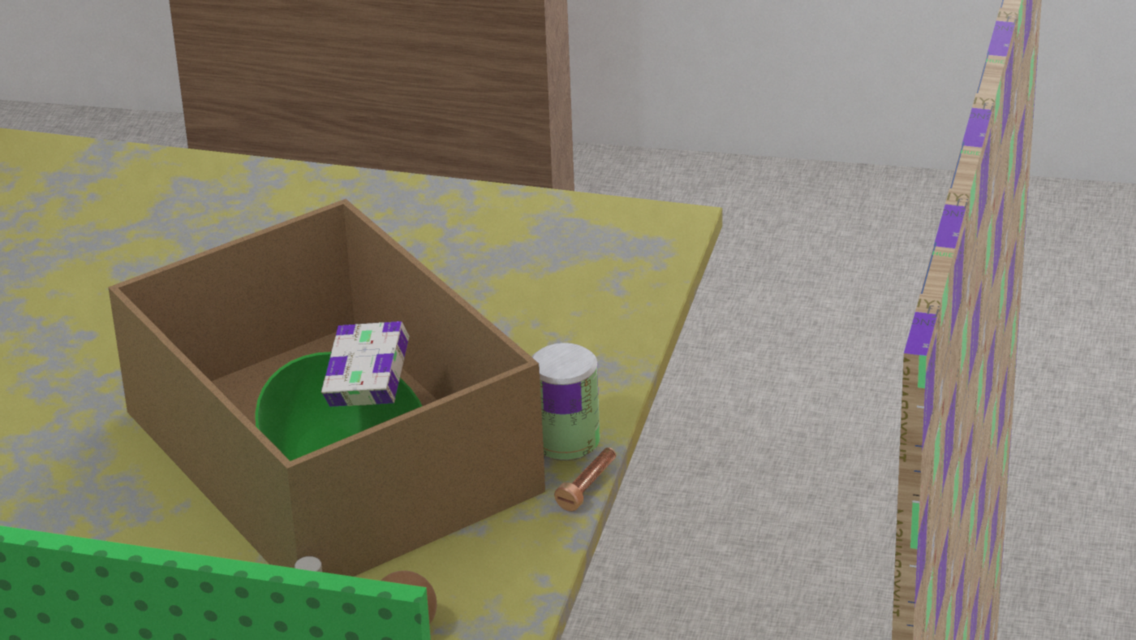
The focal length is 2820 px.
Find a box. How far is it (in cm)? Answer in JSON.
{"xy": [365, 364], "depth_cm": 300.4}
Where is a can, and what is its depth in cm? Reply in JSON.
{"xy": [569, 400], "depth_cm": 302.1}
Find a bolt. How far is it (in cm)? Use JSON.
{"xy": [575, 490], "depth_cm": 298.4}
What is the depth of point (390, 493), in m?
2.896
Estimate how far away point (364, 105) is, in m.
4.869
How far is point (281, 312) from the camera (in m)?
3.221
